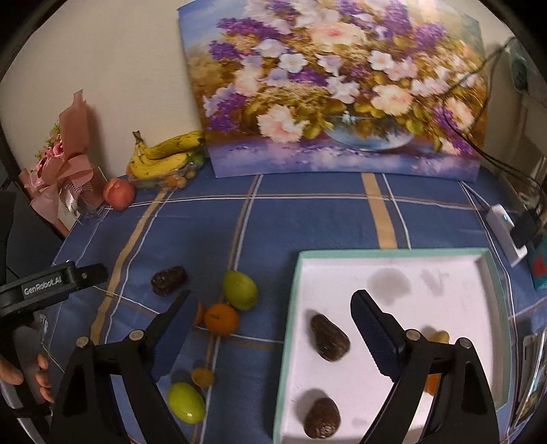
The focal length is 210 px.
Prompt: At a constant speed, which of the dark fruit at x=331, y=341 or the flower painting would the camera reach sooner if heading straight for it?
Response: The dark fruit.

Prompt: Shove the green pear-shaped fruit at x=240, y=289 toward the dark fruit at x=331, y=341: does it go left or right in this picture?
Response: Right.

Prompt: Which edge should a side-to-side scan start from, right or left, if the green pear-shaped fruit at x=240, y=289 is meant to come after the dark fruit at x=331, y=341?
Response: Right.

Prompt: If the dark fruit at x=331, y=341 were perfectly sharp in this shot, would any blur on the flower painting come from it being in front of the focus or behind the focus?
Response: Behind the focus.

